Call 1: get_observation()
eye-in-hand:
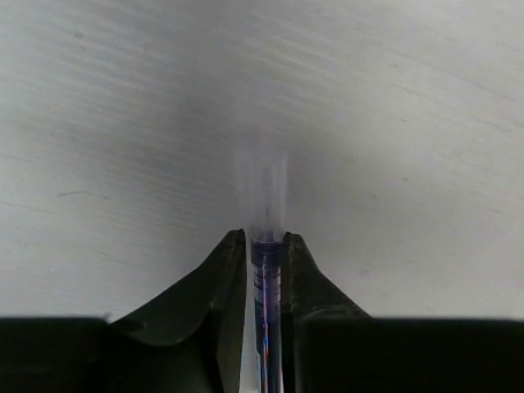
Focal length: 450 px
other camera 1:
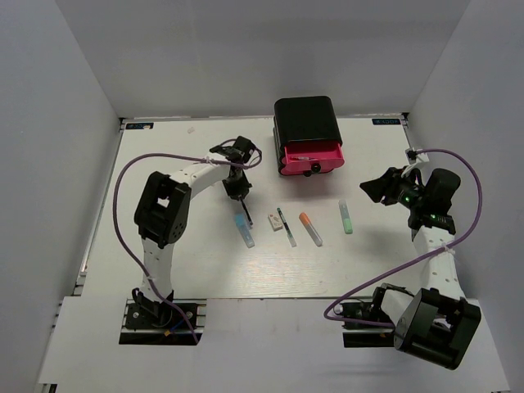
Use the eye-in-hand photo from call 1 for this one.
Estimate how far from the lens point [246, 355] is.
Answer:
approximately 0.205 m
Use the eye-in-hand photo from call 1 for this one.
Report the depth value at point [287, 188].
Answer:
approximately 0.160 m
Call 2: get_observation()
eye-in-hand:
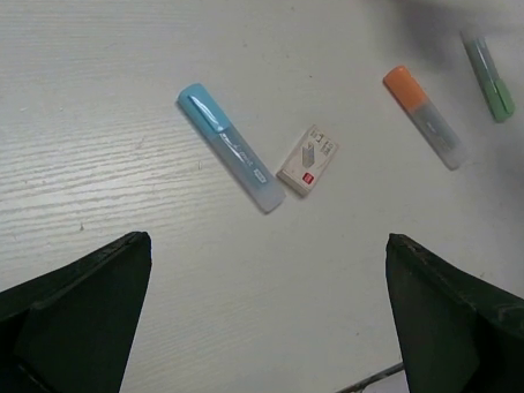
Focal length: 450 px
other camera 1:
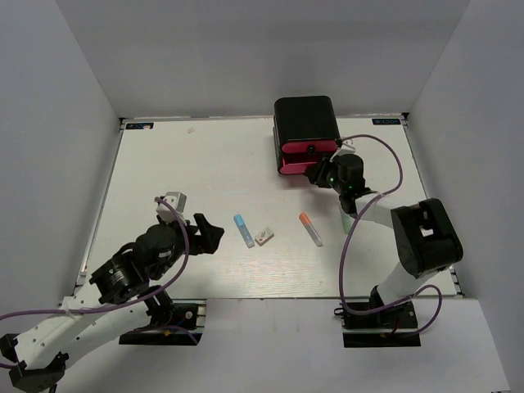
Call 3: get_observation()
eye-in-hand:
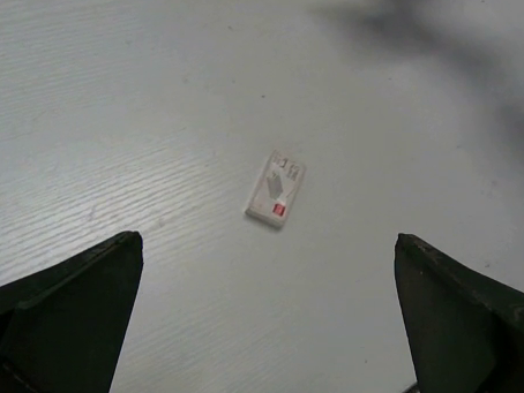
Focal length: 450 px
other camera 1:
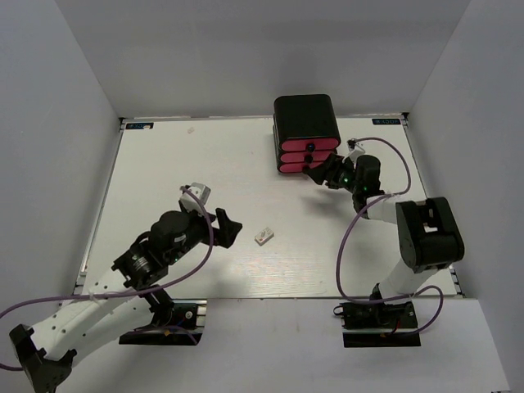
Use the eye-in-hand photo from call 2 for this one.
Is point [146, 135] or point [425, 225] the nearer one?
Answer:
point [146, 135]
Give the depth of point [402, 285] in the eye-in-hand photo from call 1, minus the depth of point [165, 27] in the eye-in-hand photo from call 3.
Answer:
-0.192 m
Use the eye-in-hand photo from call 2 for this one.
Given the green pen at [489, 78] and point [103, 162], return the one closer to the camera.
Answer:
point [103, 162]
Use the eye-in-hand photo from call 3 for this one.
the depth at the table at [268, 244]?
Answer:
approximately 0.355 m
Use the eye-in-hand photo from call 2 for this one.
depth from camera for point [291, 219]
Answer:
approximately 0.380 m
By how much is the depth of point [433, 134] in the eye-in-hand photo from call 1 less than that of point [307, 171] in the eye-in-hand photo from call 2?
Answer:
0.228 m
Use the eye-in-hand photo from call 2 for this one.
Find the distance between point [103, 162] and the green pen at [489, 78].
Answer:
approximately 0.423 m
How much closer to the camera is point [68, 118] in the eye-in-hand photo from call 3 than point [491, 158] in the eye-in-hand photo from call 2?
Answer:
0.147 m
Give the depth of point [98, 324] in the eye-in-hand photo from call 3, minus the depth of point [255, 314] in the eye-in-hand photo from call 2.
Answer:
-0.231 m
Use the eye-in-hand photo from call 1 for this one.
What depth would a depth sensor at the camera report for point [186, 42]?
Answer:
approximately 0.131 m
